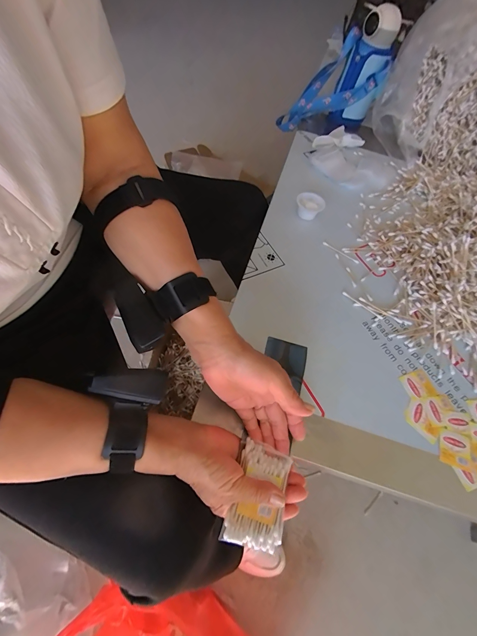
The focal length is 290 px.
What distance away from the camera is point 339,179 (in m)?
0.624

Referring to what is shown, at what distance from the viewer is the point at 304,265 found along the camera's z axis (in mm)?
510

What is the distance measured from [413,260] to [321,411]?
1.069 feet

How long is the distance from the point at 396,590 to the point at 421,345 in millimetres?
586

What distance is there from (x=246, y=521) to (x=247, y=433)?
8.5cm

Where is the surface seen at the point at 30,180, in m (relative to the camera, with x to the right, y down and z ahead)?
(-0.130, -0.086, 0.181)

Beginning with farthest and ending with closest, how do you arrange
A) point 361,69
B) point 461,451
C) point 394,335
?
point 361,69, point 394,335, point 461,451

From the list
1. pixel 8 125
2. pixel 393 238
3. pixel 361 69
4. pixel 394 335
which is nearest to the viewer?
pixel 8 125

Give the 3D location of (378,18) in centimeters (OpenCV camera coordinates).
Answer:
(28.9, -61.7, 59.4)

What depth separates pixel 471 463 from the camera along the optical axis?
0.365 m

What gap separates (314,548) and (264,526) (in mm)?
520

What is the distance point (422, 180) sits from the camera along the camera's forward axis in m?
0.628

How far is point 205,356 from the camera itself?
11.68 inches

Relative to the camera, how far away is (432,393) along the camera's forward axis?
407mm

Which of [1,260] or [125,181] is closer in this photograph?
[1,260]

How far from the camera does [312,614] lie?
616mm

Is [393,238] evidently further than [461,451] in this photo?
Yes

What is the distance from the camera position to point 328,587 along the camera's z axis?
642 mm

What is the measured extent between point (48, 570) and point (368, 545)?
0.693 m

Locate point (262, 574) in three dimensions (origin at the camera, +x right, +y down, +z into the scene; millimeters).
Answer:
(51, 542, 610)

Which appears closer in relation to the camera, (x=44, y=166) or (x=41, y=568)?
(x=44, y=166)

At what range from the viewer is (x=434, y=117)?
626 millimetres

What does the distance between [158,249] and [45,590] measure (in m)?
0.686
